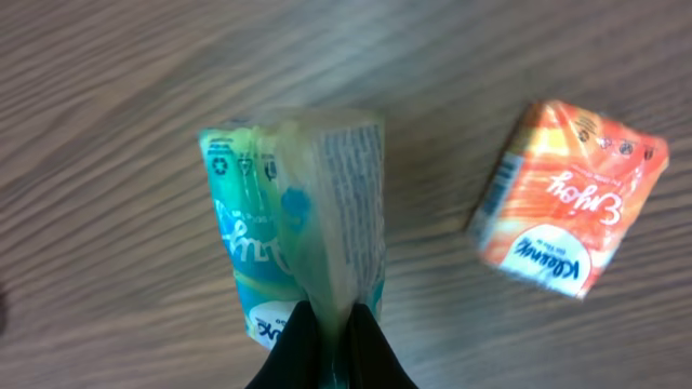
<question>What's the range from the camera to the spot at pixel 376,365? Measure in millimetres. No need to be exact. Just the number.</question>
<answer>61</answer>
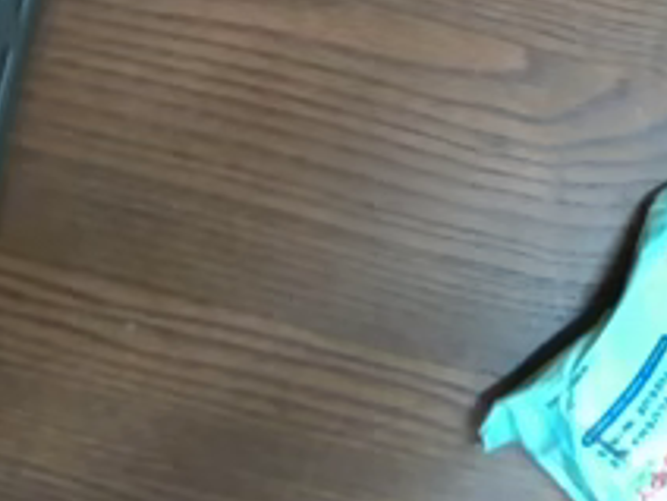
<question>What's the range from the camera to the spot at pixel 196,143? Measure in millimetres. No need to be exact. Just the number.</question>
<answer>391</answer>
